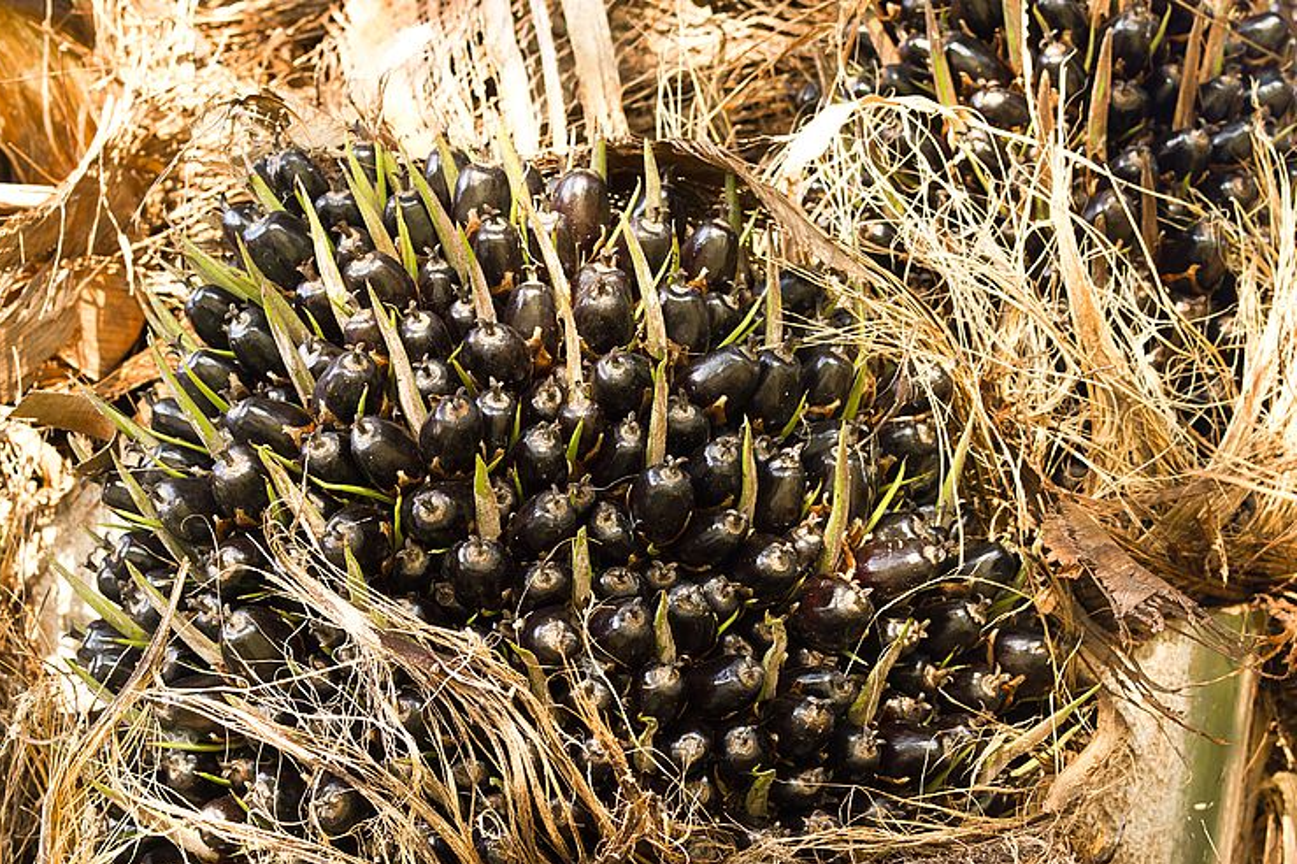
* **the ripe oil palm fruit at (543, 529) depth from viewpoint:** 86.6 centimetres
